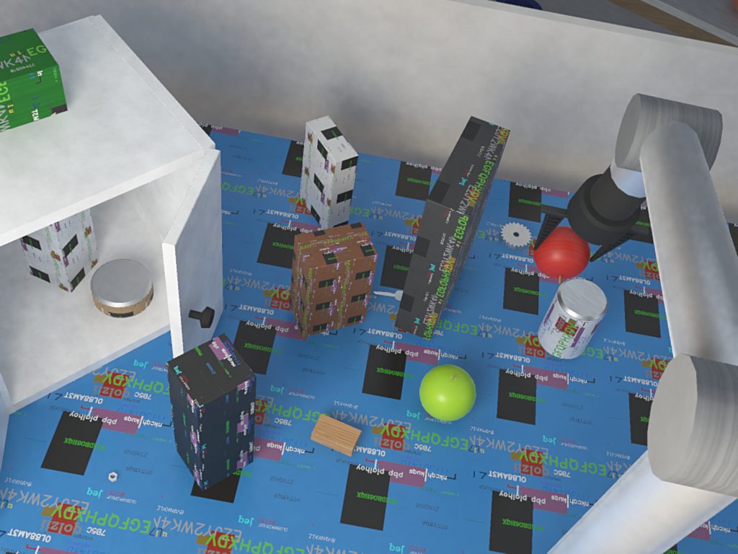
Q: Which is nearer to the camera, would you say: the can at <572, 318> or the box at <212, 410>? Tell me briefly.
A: The box is the nearer one.
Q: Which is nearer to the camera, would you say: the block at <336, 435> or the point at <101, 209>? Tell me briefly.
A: The block at <336, 435> is the nearer one.
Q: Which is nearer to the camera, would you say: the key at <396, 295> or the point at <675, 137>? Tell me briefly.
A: The point at <675, 137> is the nearer one.
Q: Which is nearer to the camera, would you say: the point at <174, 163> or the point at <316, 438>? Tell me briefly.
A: The point at <174, 163> is the nearer one.
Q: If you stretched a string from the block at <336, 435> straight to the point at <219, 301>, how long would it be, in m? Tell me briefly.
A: Around 0.26 m, point to point.
